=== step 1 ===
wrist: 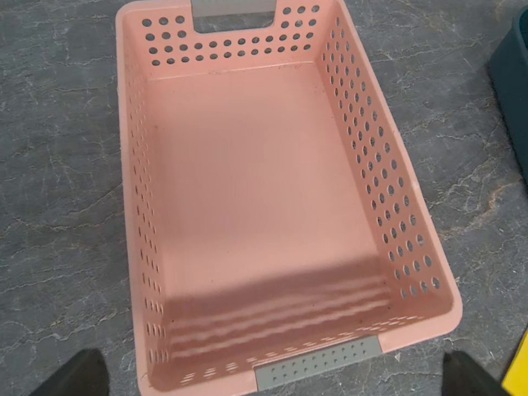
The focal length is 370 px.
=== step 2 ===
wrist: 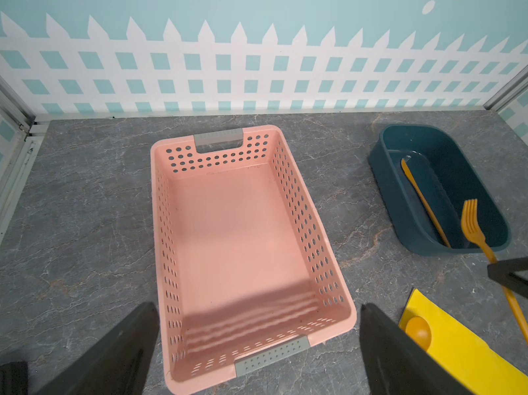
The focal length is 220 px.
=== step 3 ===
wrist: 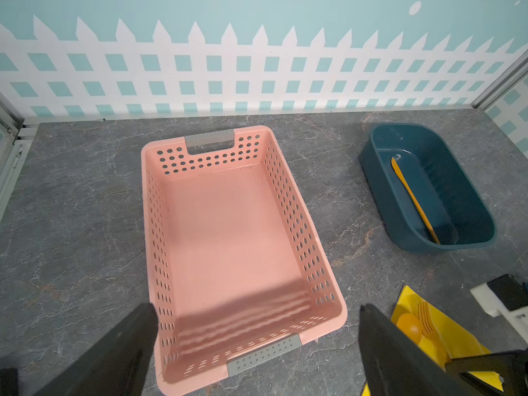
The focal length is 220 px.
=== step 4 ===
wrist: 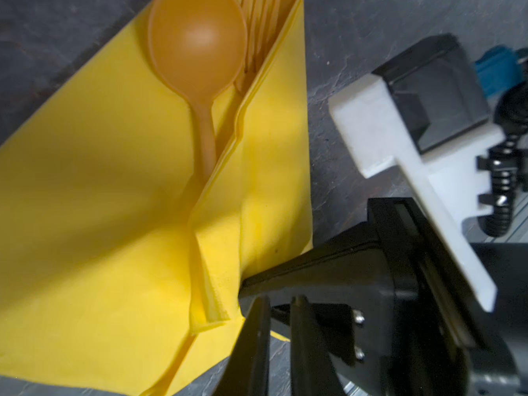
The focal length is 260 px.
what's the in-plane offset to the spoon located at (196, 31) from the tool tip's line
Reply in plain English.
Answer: That's 3.1 centimeters to the left and 8.4 centimeters up.
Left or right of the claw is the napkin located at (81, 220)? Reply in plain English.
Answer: Left, judging by the image.
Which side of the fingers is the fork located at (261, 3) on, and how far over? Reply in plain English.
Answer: Best guess: 0.7 centimeters to the left.
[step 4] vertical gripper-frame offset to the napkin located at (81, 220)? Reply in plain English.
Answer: Estimate: 2.2 centimeters up.
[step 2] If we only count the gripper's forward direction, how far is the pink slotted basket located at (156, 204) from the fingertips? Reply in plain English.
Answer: Roughly 18.9 centimeters.
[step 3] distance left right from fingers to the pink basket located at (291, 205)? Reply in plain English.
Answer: 5.9 centimeters to the right.
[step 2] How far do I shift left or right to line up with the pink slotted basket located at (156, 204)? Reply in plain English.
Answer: Best guess: 12.8 centimeters to the left.
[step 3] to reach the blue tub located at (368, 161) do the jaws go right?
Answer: Yes
